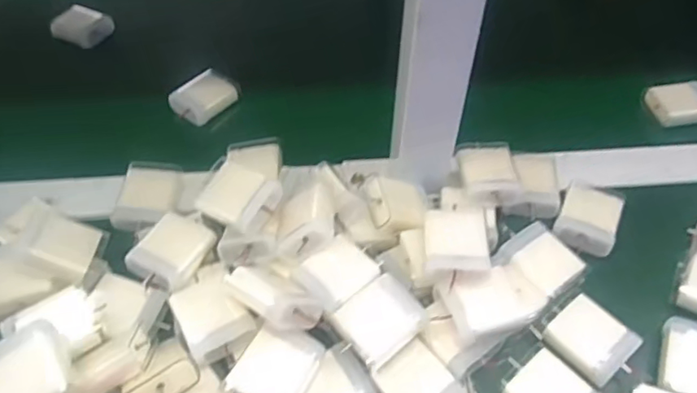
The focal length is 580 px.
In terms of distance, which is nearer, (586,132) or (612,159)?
(612,159)

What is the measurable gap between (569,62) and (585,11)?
0.126 metres

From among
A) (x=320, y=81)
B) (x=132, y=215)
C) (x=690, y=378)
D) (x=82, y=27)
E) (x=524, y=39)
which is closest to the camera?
(x=690, y=378)

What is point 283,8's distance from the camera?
788 millimetres

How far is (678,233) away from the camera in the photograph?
0.431m

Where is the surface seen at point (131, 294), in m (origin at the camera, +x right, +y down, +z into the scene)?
(-0.146, 0.066, 0.394)

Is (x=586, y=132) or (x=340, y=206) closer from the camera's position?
(x=340, y=206)

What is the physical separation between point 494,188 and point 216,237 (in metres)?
0.204

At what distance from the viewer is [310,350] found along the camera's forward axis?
0.344 m

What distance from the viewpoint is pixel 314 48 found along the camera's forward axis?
31.37 inches

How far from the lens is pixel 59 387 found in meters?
0.319

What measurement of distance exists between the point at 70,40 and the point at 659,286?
578 mm

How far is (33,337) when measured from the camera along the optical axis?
335 mm

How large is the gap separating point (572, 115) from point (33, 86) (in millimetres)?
1208

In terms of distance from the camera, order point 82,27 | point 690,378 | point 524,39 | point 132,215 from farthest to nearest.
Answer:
point 524,39, point 82,27, point 132,215, point 690,378

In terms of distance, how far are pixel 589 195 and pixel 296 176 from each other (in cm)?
22.5

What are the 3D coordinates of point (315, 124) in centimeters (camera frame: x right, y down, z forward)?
(-4.6, -10.3, 81.8)

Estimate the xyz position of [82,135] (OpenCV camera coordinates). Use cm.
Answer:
(-41.5, -9.6, 90.5)

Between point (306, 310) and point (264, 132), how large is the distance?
504 millimetres

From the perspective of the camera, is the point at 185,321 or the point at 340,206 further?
the point at 340,206

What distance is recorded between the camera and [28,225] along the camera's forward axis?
0.372 meters

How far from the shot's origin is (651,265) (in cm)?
41.6

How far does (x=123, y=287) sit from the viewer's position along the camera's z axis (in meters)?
0.395
